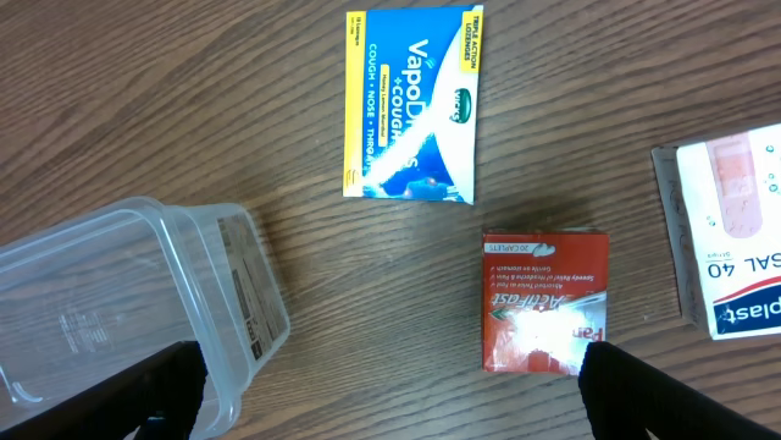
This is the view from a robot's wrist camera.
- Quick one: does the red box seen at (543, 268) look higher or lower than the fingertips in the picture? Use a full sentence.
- The red box seen at (543, 268) is higher in the picture.
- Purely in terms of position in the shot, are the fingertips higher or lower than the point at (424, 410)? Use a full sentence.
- The fingertips are higher in the shot.
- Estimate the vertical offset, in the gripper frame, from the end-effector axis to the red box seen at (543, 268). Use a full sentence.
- The TCP, moving up or down in the tool frame to center on the red box seen at (543, 268), needs to go 0.051 metres down.
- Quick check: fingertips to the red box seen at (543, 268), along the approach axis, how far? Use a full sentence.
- Depth-wise, along the approach, the red box seen at (543, 268) lies in front of the fingers by 0.126 metres.
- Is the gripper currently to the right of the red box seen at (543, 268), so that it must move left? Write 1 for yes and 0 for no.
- 0
